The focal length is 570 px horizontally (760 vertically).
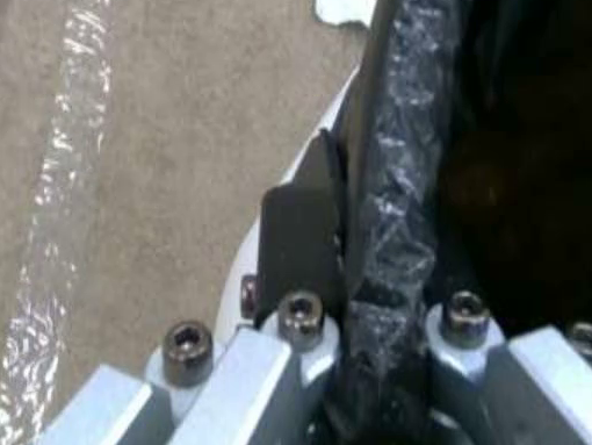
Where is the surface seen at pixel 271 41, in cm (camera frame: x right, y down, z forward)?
(-2.7, -14.4, 59.5)

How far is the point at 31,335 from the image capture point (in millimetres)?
469

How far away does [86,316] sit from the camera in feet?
1.58

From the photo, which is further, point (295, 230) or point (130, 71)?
point (130, 71)

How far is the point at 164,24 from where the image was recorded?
0.58 m

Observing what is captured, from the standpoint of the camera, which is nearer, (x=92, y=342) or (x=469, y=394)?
(x=469, y=394)

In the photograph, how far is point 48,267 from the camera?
0.49 metres

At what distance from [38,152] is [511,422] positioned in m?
0.51

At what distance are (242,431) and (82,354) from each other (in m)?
0.43

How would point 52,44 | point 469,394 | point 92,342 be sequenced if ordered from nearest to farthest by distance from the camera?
1. point 469,394
2. point 92,342
3. point 52,44

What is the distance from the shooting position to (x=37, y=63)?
1.775ft

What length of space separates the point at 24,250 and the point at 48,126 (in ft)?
0.30

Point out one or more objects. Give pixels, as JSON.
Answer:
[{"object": "black bag", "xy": [423, 62]}]

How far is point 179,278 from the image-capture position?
505 mm

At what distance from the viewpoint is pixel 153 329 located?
488mm

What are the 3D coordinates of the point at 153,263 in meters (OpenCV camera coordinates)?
(-0.126, 0.027, 0.505)

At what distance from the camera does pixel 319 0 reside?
611 millimetres

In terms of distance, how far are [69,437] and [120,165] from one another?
0.47 meters
